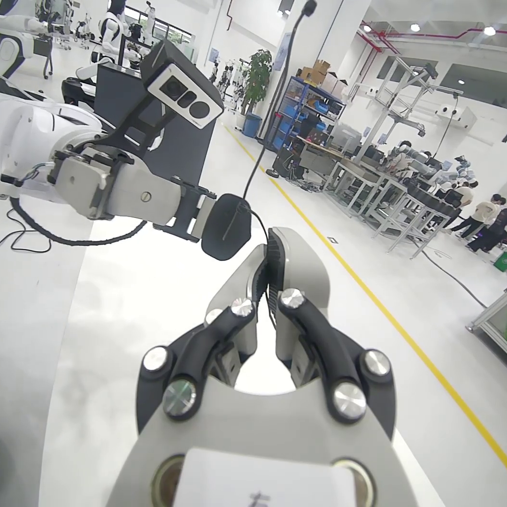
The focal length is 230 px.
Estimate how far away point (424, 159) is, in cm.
383.2
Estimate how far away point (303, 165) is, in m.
4.61
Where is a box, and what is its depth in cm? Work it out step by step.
Location: (312, 76)
Edges: (302, 71), (323, 81)
Size in pixels = √((323 - 302)² + (81 - 71)²) = 23 px
Real size ≈ 47.6 cm
Distance = focal length · real size / size in pixels = 230 · 47.6 / 23 = 476.0 cm
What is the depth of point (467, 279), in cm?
367.7
